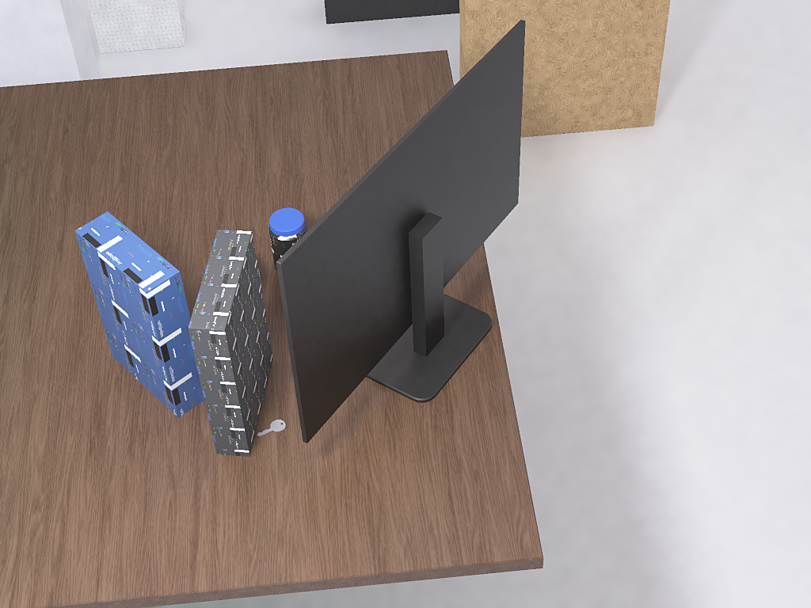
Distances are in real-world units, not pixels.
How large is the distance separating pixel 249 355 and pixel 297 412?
159 millimetres

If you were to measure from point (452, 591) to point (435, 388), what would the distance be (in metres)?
0.708

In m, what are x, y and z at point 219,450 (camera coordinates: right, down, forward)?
(-0.288, 0.226, 2.055)

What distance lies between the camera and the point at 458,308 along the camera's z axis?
2245 mm

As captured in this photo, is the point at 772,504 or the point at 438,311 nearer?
the point at 438,311

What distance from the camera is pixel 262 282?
2316mm

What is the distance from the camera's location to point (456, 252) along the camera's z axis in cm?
217.5

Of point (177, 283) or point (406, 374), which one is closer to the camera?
point (177, 283)

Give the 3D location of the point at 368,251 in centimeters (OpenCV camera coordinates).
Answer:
(-5.3, -7.5, 190.0)

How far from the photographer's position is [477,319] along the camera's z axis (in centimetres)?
222.6

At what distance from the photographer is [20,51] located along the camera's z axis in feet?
11.391

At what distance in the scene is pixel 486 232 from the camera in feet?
7.389

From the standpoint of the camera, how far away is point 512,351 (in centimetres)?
310.6

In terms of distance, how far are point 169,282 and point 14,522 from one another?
440 mm

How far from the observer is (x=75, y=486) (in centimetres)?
203.3

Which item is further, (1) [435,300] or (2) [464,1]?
(2) [464,1]

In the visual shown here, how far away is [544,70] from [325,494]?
1777 millimetres
